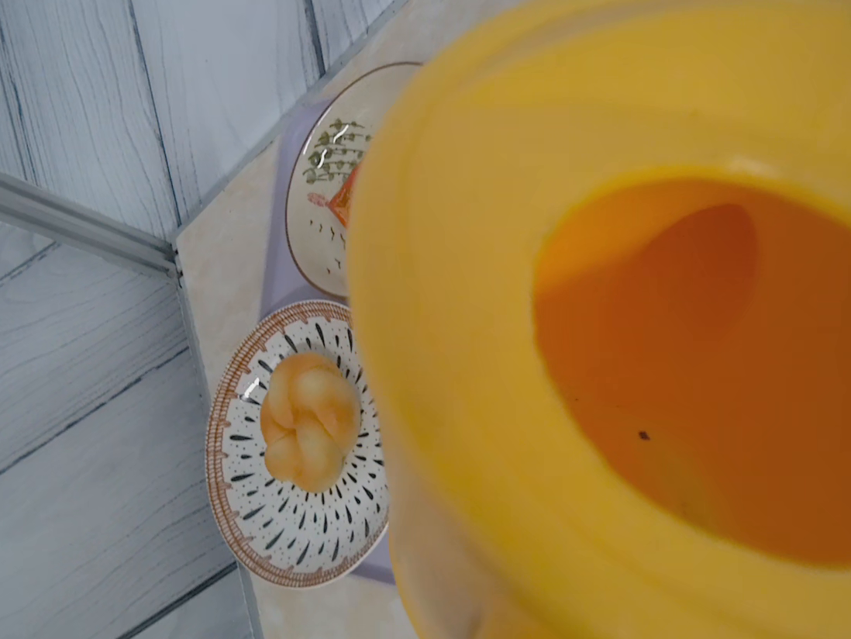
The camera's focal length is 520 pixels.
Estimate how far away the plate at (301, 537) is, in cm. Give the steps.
True size ≈ 20.1 cm
Edge pixels: (272, 314), (312, 585)
Size in the image = √((312 − 272)² + (585 − 314)²) = 274 px
Depth = focal length × true size / size in the image = 520 × 20.1 / 274 = 38.1 cm
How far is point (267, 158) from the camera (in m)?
0.51
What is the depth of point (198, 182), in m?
0.57
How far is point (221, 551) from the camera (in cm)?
50.8
